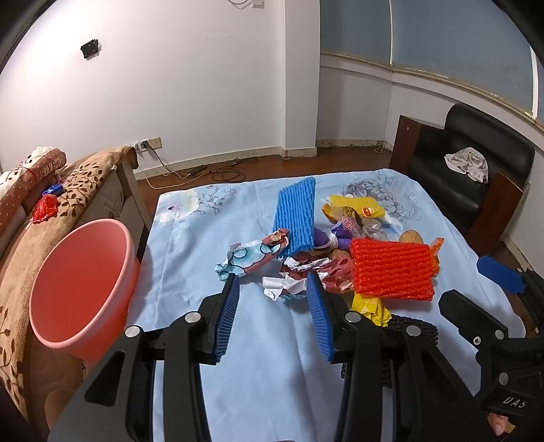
Estimate the real-world distance between the spot at pixel (x=361, y=61) and the spot at pixel (x=291, y=128). Give it in m. Tell me briefly. About 1.07 m apart.
Where along the depth axis is the spot at pixel (x=361, y=61), counting from the camera, in m? Tell me briefly. Roughly 1.41 m from the viewpoint.
what is distance of the spot at pixel (x=209, y=62) to the camera
Give it in m. Tell me briefly. 1.14 m or so.
farther from camera: the spot at pixel (x=116, y=199) or the spot at pixel (x=291, y=128)? Answer in a sentence. The spot at pixel (x=291, y=128) is further.
Give me the depth of the spot at pixel (x=253, y=162). Give it in m. Tell me briefly. Approximately 1.65 m.
Say how far the spot at pixel (x=177, y=118) is from the spot at pixel (x=209, y=62). Give it in m. Answer in a sentence. The distance is about 0.50 m.
How far off is the spot at pixel (x=118, y=298) from whoever took this picture, in m? Tell me briefly. Approximately 0.17 m.
Depth of the spot at pixel (x=177, y=118) from the viewer, in m? Tell me briefly. Roughly 1.34 m from the viewpoint.
